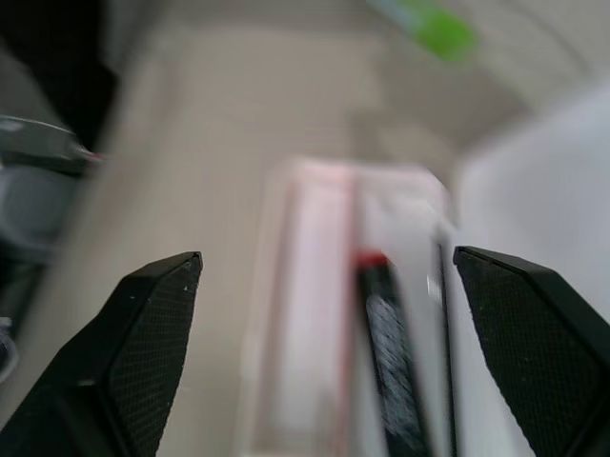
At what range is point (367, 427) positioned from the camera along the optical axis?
169mm

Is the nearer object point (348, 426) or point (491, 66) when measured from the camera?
point (348, 426)

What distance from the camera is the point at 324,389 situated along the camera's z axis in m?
0.176

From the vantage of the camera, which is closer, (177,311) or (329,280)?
(177,311)

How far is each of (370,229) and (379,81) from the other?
0.363ft

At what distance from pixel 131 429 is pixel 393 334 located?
0.402 feet

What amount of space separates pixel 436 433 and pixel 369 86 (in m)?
0.207

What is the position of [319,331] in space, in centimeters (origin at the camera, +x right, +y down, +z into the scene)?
(1.0, 5.3, 18.7)

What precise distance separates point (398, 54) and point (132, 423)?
0.269m

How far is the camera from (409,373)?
15.6 centimetres

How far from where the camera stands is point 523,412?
0.073 meters

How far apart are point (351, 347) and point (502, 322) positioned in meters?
0.112

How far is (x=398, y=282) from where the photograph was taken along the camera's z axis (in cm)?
19.4

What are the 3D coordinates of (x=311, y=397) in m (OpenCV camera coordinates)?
(0.005, 0.080, 0.175)

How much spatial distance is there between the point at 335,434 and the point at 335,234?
0.324ft

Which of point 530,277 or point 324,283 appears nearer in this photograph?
point 530,277

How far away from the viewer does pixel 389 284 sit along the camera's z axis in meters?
0.173

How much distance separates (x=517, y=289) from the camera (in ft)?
0.248

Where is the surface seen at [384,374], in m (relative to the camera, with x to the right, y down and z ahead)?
(0.036, 0.063, 0.158)

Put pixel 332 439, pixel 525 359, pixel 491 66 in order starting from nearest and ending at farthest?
pixel 525 359, pixel 332 439, pixel 491 66

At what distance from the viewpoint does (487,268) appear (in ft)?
0.288

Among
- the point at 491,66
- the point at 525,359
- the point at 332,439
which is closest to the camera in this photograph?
the point at 525,359

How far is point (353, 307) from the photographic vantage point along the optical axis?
0.629 feet
